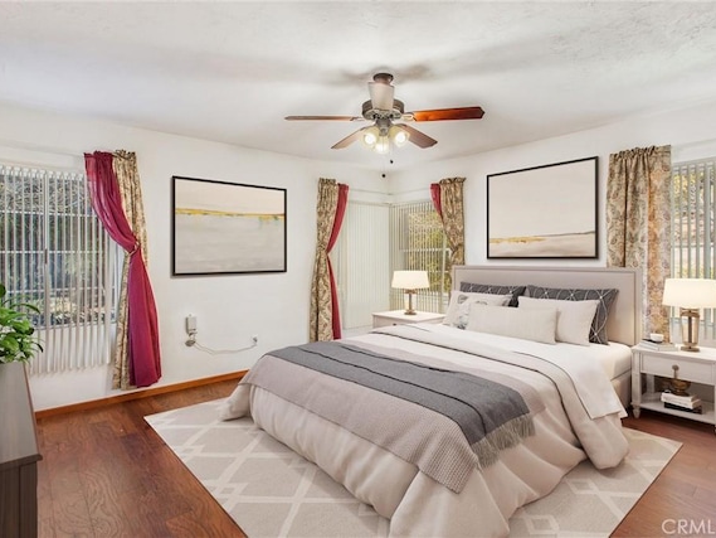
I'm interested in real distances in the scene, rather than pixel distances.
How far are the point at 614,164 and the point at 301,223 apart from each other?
11.3 ft

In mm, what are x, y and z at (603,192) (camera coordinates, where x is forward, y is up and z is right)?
(3979, 740, 2367)

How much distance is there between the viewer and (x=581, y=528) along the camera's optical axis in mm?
2022

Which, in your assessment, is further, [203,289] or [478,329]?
[203,289]

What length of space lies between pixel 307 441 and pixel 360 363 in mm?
597

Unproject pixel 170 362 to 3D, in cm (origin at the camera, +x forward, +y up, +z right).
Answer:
(431, -97, -196)

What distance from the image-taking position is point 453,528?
1731 millimetres

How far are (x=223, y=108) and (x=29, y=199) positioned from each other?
1838 millimetres

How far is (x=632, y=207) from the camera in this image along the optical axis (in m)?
3.74

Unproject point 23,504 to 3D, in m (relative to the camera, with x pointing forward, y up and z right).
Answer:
(1.13, -0.64, -0.91)

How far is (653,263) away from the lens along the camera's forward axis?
11.9ft

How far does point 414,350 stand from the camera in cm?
318

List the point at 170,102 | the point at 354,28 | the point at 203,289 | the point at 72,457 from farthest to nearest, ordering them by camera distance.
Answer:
the point at 203,289 > the point at 170,102 > the point at 72,457 > the point at 354,28

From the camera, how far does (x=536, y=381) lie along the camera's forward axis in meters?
2.48

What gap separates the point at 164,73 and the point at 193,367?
9.62 ft

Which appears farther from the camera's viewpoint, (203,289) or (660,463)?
(203,289)

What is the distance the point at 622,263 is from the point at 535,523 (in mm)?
2664

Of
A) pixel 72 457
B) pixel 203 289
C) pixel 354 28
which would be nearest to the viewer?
pixel 354 28

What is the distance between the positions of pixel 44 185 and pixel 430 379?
12.0 ft

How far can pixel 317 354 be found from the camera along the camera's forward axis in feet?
10.2

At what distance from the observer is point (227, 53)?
2.57m

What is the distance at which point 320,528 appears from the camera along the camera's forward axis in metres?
2.06

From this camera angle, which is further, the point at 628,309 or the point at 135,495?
the point at 628,309
